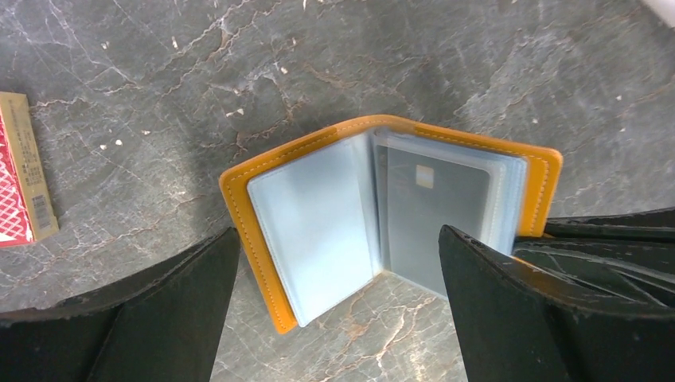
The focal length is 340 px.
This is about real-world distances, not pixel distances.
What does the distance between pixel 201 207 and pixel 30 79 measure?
0.09 metres

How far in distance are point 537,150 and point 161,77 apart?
0.560 feet

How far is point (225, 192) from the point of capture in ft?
0.45

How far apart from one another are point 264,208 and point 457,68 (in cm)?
14.4

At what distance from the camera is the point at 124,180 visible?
0.17 meters

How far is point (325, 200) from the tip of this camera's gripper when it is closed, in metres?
0.02

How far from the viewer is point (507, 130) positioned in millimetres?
223

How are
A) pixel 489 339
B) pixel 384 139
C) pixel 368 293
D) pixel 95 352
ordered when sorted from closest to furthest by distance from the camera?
1. pixel 95 352
2. pixel 489 339
3. pixel 384 139
4. pixel 368 293

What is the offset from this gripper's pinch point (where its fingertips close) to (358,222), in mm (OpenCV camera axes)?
(10, -3, 28)

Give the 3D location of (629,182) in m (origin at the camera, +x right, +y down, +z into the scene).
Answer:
(0.218, -0.007, 0.259)

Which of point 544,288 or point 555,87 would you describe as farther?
point 555,87

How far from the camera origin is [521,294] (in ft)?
0.27

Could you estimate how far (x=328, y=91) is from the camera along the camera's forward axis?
0.621 ft

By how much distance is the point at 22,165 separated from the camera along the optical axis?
148 mm

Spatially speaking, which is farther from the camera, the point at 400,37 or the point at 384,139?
the point at 400,37

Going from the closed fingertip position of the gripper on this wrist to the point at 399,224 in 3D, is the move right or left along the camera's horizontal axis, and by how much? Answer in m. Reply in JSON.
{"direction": "right", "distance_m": 0.030}

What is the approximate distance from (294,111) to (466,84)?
10.6 cm

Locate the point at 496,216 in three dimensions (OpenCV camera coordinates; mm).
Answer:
(63, 10, 141)

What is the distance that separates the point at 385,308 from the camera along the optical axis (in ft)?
0.74

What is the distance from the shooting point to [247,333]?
20.4 centimetres

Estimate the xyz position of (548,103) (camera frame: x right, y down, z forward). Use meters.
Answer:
(0.137, -0.059, 0.227)

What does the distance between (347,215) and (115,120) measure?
12.2 centimetres

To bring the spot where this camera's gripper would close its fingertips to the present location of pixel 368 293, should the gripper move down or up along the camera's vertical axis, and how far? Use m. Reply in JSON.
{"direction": "down", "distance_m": 0.046}

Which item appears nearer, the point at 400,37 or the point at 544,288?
the point at 544,288

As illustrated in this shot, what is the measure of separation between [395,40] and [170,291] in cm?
17.0

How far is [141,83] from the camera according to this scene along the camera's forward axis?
6.53 inches

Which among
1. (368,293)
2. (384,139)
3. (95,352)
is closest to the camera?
(95,352)
